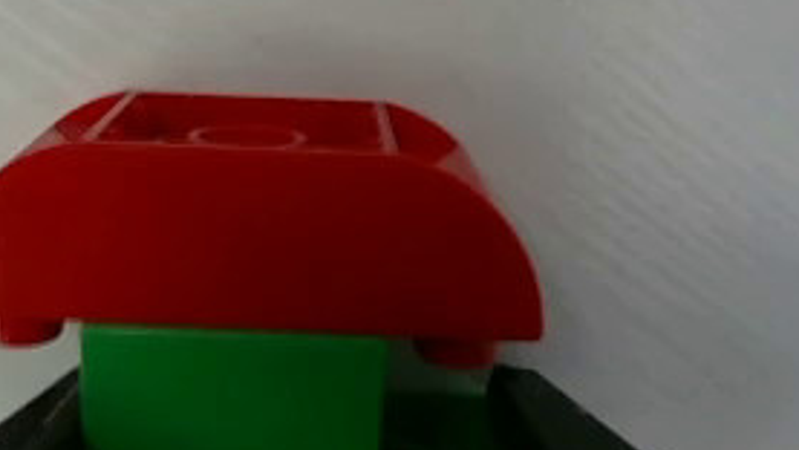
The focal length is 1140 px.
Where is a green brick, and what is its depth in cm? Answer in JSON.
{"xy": [235, 416], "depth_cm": 11.4}
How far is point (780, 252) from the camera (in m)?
0.144
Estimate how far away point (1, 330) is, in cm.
11.3
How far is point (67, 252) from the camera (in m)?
0.109
